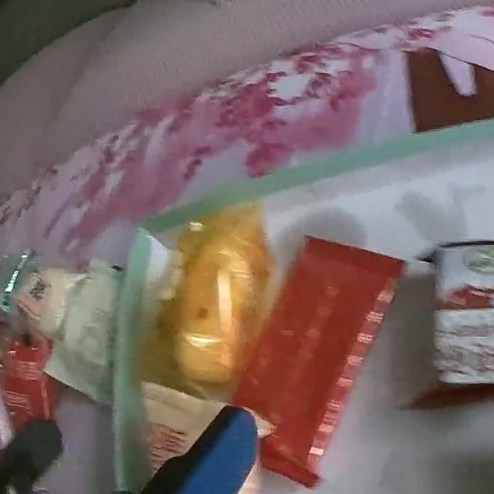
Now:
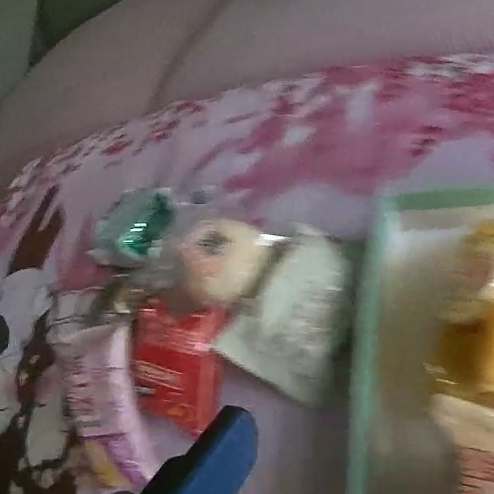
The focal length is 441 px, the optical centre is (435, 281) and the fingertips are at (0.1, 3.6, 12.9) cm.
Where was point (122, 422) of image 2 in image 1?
[2, 440]
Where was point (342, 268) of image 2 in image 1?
[115, 291]
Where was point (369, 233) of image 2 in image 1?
[127, 259]
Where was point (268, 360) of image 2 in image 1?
[76, 375]
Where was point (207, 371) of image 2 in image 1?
[43, 390]
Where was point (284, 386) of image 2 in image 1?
[90, 394]
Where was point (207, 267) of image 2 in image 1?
[36, 309]
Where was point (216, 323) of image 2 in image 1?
[45, 353]
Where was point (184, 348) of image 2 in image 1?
[29, 376]
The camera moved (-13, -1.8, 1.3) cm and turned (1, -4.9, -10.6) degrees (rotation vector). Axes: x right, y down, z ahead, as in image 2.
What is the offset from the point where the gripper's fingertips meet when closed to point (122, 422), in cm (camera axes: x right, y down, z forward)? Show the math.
Same point in image 1: (2, 440)
Lens distortion: too large to triangulate
Estimated depth ≈ 18.5 cm
Right of the camera ≈ -16.9 cm
Down from the camera ≈ 7.6 cm
From the fingertips = (right, down, depth) − fingertips = (-16.9, 7.6, 18.5) − (0.1, 3.6, 12.9) = (-17.0, 4.0, 5.6) cm
Is that point where the fingertips would close? no
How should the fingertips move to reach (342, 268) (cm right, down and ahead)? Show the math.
Same point in image 1: (115, 291)
Lens distortion: too large to triangulate
Estimated depth ≈ 23.0 cm
Right of the camera = (x − centre x) × depth / focal length = (342 − 435) × 23.0 / 441 = -4.9 cm
Down from the camera = (y − centre y) × depth / focal length = (268 − 281) × 23.0 / 441 = -0.7 cm
From the fingertips = (right, down, depth) − fingertips = (-4.9, -0.7, 23.0) − (0.1, 3.6, 12.9) = (-5.0, -4.3, 10.1) cm
Is that point where the fingertips would close? no
